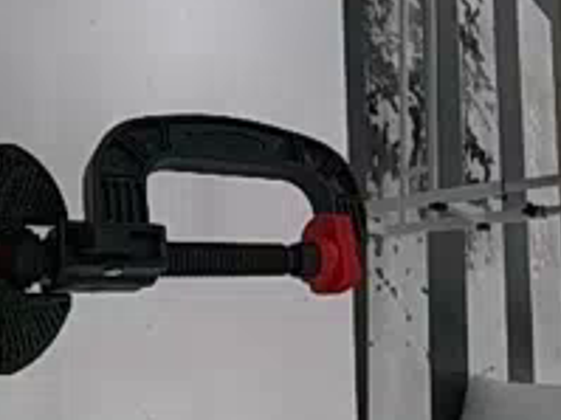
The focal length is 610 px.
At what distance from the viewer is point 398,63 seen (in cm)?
225.8

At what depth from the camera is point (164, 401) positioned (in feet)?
1.179

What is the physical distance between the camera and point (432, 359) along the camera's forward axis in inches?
85.97

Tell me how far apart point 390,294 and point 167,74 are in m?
1.711

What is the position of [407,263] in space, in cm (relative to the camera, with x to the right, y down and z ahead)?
(43.5, 18.8, 212.8)

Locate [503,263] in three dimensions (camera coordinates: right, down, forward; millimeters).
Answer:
(1004, 247, 2797)

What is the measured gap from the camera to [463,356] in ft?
7.778

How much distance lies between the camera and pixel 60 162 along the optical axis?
1.090 feet

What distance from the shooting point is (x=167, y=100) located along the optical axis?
1.303 feet

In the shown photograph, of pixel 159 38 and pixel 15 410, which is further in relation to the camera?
pixel 159 38

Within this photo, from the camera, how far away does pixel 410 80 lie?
2.306 metres

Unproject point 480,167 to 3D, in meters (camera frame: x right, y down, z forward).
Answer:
(0.865, -0.179, 2.709)

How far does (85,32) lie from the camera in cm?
35.7

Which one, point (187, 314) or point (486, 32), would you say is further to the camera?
point (486, 32)

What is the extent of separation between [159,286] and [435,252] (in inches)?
80.28

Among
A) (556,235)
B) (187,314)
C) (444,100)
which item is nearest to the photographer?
(187,314)

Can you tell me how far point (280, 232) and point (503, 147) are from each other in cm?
271.3

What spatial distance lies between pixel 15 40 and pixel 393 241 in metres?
1.842

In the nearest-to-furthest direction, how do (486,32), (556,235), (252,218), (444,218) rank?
(252,218) < (444,218) < (486,32) < (556,235)

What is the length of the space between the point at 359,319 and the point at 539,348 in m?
1.605

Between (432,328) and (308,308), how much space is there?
1.850 m

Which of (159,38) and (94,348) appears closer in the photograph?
(94,348)

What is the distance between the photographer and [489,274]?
2.654 m
